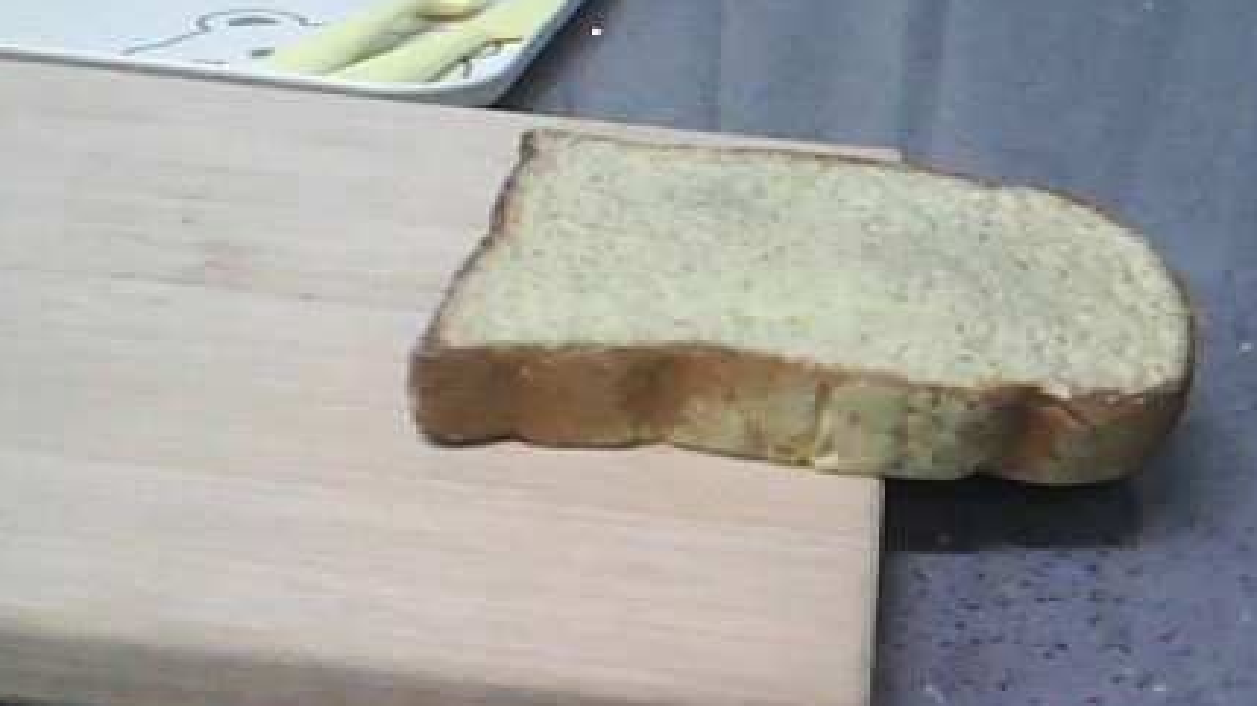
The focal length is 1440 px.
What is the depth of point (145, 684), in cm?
20.6
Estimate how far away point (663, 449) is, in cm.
25.9
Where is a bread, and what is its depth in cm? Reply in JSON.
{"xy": [836, 314], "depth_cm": 26.9}
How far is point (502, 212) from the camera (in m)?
0.299
